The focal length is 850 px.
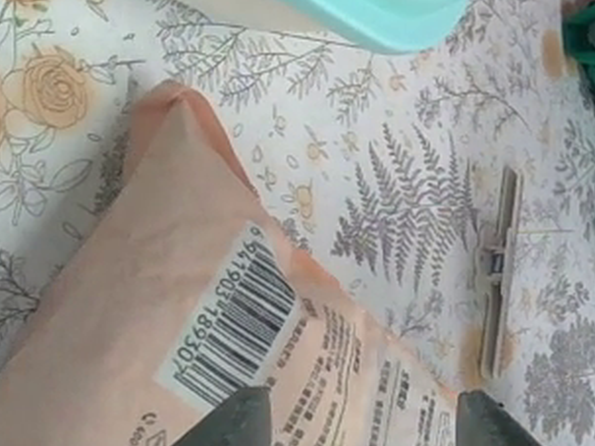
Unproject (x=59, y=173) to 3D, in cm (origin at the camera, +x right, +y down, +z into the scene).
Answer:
(-8.6, -1.7, 32.0)

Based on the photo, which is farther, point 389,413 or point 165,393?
point 389,413

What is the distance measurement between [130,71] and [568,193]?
436 mm

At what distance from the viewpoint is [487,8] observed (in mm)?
585

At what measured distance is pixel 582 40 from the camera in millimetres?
686

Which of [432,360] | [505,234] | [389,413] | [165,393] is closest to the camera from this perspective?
[165,393]

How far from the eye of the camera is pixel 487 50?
0.582 metres

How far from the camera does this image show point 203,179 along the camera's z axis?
28.5cm

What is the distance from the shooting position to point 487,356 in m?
0.557

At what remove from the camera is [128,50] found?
1.137ft

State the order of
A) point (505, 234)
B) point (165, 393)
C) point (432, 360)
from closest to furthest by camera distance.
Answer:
point (165, 393) → point (432, 360) → point (505, 234)

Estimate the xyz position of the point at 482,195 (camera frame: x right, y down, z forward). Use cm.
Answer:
(12.5, -1.8, 56.5)

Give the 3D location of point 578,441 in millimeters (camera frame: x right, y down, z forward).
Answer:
(234, 181, 672)

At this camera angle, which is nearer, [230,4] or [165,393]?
[165,393]

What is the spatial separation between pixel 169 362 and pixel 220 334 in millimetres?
21

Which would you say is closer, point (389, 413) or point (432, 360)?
point (389, 413)

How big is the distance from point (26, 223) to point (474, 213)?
326 millimetres

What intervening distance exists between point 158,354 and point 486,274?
1.161ft

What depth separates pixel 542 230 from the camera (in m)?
0.636

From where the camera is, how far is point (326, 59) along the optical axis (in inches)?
17.44

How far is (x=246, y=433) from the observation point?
4.74 inches

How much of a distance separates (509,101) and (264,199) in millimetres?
273

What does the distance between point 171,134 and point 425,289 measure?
0.808ft
